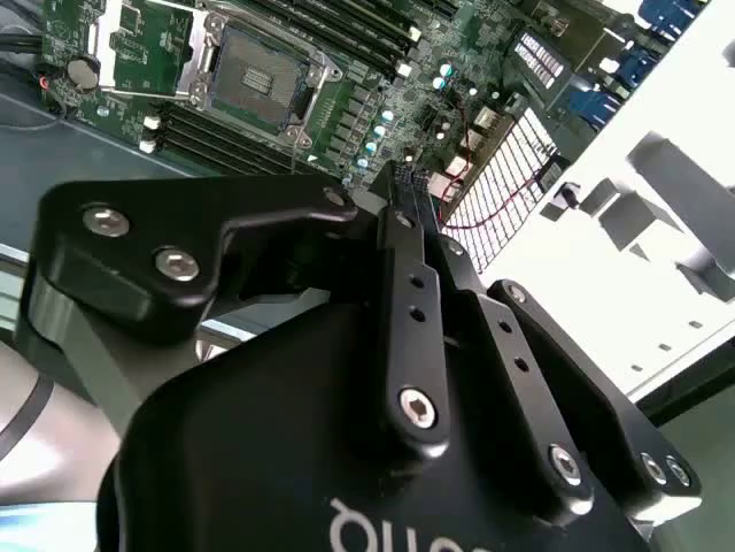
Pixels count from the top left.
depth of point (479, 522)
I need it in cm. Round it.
7
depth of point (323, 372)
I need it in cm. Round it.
8
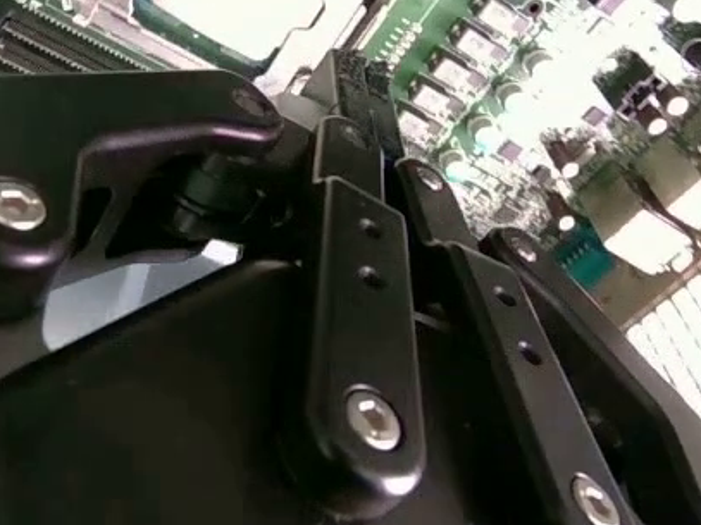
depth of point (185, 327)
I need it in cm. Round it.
8
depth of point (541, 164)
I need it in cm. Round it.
24
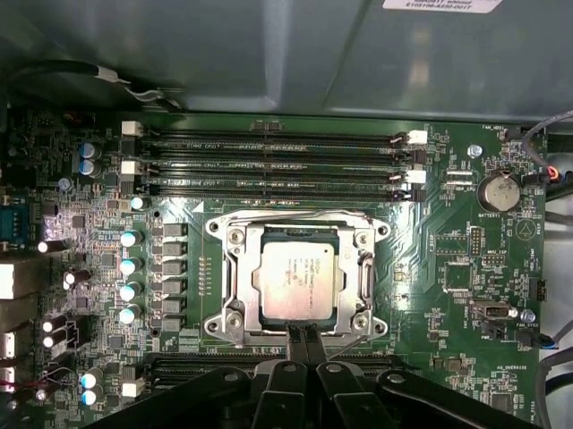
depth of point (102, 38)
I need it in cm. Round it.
13
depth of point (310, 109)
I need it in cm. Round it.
19
